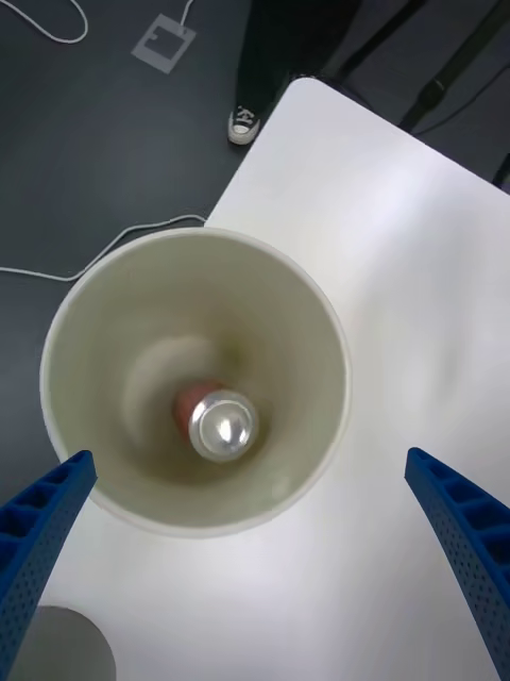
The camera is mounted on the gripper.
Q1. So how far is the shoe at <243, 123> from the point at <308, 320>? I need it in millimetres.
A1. 1340mm.

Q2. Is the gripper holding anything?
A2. No, it looks open and empty.

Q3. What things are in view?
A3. White table, pale bin, red and silver object, blue gripper fingers, cables, shoe

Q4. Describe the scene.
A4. A pale, round container sits at the edge of a white table, with a shiny silver-ended red object inside it. Two blue gripper fingers reach in from the sides. Beyond the table is a dark floor with white cables and a person's shoe.

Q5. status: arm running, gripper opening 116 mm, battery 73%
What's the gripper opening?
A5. 116 mm

